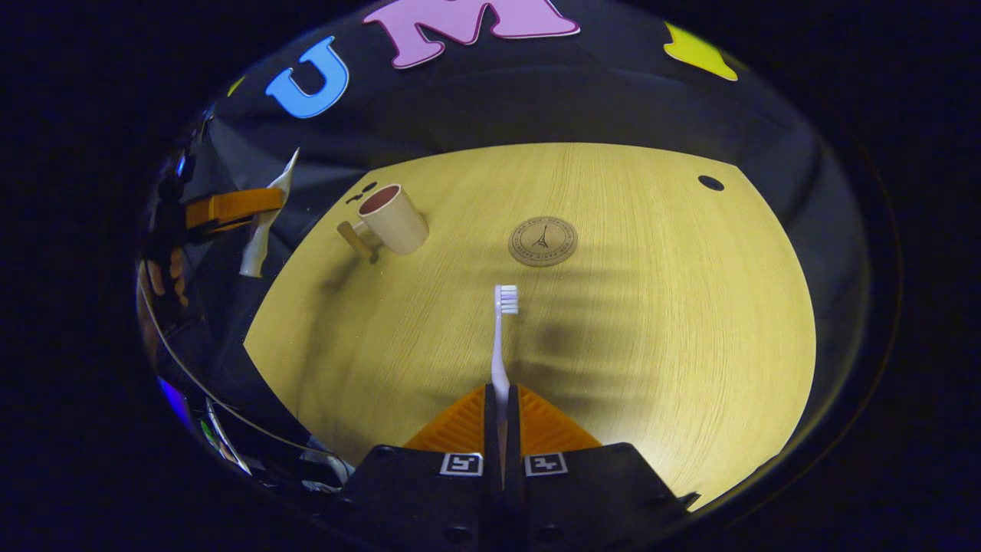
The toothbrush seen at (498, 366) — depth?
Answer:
approximately 14.9 centimeters
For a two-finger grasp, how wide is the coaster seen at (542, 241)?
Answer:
approximately 9.2 centimeters
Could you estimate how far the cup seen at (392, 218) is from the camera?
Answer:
approximately 32.7 centimeters
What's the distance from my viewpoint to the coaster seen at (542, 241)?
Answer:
approximately 32.1 centimeters
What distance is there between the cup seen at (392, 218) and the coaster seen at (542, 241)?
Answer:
approximately 21.6 centimeters
